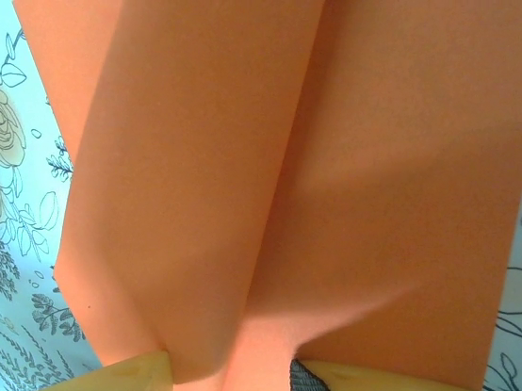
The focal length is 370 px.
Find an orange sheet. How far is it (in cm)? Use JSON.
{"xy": [384, 233], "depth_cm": 6.4}
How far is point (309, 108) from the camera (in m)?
0.061
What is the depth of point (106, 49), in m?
0.076
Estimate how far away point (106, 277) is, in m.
0.091
